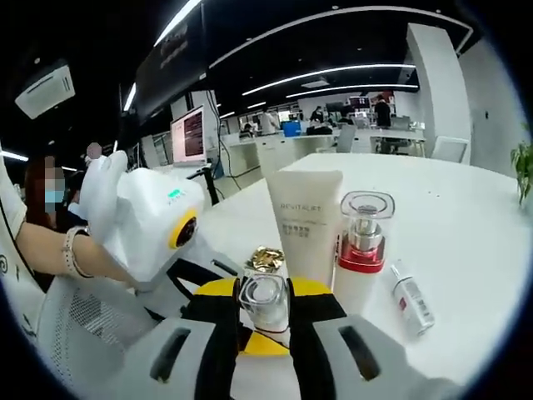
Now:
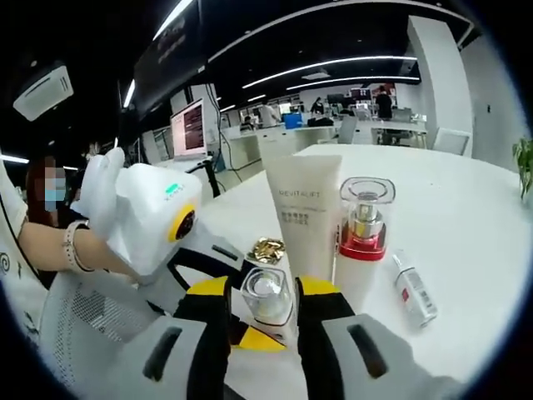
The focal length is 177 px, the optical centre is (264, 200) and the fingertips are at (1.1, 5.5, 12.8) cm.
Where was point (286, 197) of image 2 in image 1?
[288, 210]
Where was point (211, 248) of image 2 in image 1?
[211, 262]
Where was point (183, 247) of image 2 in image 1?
[182, 257]
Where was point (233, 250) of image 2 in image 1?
[233, 265]
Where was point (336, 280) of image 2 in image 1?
[334, 290]
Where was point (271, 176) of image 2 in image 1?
[273, 189]
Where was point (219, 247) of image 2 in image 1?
[218, 262]
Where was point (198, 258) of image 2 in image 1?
[197, 271]
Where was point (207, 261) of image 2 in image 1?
[206, 274]
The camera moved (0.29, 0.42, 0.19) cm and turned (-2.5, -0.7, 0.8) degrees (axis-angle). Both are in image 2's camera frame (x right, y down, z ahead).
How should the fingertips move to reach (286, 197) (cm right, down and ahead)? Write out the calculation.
Same point in image 1: (288, 210)
Lens distortion: small
With the camera's turn undone = (288, 210) rotated by (2.5, 0.7, -0.8) degrees = (290, 202)
Shift in y = 202 − 197 = 5 px, too small to triangulate
Depth by eye ≈ 13.4 cm
Right of the camera = (x − centre x) × depth ÷ focal length = (286 − 264) × 13.4 ÷ 177 = 1.7 cm
Down from the camera = (y − centre y) × depth ÷ focal length = (197 − 200) × 13.4 ÷ 177 = -0.2 cm
Offset = (right, down, depth) − fingertips = (1.7, -0.2, 13.4) − (1.1, 5.5, 12.8) = (0.6, -5.7, 0.6) cm
Between the fingers? no
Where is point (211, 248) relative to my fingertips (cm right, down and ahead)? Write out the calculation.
Same point in image 1: (211, 262)
Lens distortion: small
With the camera's turn undone = (211, 262) rotated by (2.5, 0.7, -0.8) degrees = (215, 254)
Shift in y = 254 − 248 = 6 px, too small to triangulate
Depth by eye ≈ 15.4 cm
Right of the camera ≈ -4.8 cm
Down from the camera ≈ 4.5 cm
Offset = (right, down, depth) − fingertips = (-4.8, 4.5, 15.4) − (1.1, 5.5, 12.8) = (-5.9, -1.0, 2.6) cm
Between the fingers? no
